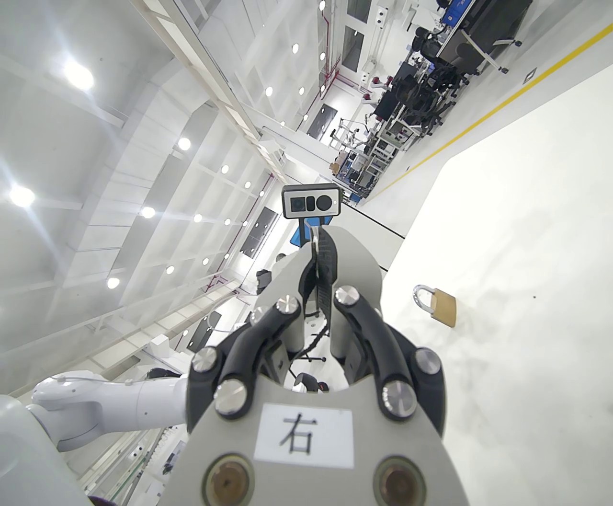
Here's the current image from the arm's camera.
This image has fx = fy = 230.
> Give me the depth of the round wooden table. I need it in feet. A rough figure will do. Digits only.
Not found.
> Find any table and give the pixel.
[526, 191]
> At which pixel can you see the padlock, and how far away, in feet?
[442, 307], 1 foot
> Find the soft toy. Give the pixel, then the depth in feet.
Not in frame.
